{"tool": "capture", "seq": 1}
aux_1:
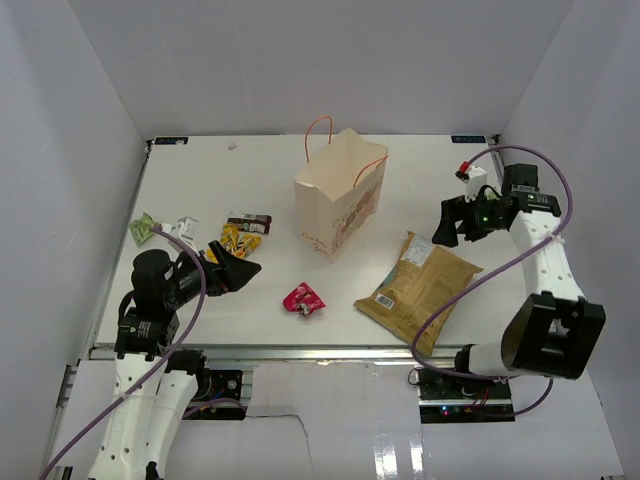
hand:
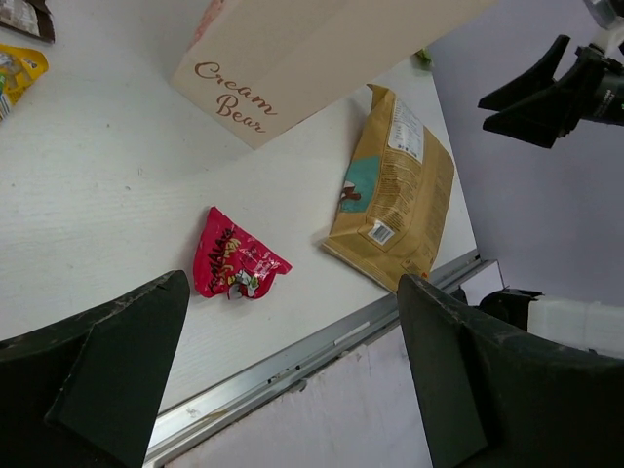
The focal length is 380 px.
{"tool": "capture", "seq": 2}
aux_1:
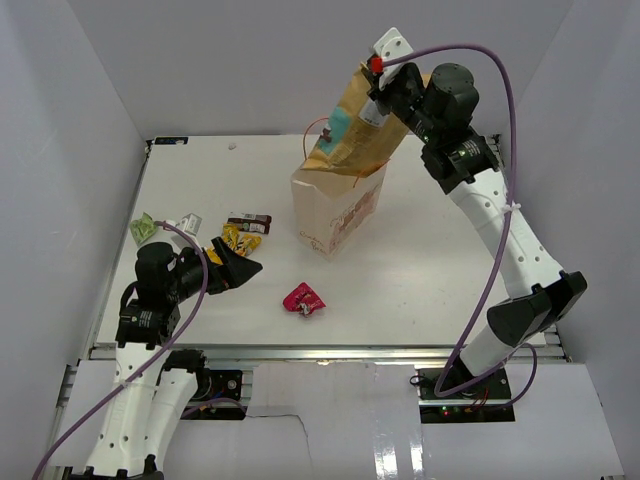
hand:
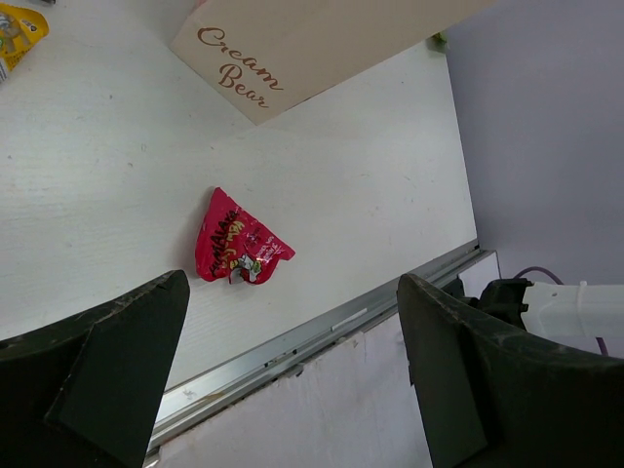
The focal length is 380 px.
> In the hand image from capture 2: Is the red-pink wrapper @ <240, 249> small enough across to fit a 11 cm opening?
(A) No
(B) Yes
B
